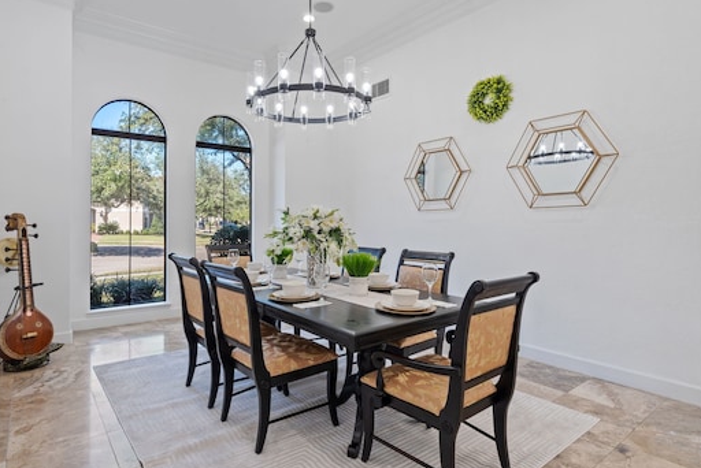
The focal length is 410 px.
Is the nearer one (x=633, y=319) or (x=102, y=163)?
(x=633, y=319)

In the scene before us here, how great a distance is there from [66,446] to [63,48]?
3.55 m

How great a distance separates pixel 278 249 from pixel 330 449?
53.0 inches

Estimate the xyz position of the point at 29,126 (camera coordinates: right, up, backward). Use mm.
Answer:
(-2985, 998, -3582)

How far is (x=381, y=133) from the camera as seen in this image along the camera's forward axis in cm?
511

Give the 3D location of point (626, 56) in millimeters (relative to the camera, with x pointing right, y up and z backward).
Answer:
(2054, 1331, -3135)

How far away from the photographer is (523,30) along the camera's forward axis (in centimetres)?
372

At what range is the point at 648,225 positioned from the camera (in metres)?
3.06

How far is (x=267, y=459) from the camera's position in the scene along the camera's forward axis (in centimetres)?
211

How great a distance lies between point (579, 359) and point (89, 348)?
432cm

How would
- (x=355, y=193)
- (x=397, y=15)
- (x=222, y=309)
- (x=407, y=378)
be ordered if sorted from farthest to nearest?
(x=355, y=193), (x=397, y=15), (x=222, y=309), (x=407, y=378)

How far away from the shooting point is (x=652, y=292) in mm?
3054

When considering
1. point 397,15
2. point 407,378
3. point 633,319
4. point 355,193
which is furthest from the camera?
point 355,193

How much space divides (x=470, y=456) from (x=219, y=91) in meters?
4.89

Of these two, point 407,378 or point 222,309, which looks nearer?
point 407,378

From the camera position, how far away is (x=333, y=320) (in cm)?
204

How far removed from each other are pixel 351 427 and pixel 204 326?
1104 mm

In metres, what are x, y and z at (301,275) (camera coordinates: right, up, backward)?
(-0.41, -0.34, -3.38)

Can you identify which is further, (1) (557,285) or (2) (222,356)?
(1) (557,285)

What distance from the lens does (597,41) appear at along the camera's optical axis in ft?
10.8

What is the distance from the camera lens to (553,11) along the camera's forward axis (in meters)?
3.53

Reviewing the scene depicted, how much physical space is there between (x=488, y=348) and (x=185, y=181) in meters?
4.28

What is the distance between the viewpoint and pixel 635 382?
124 inches
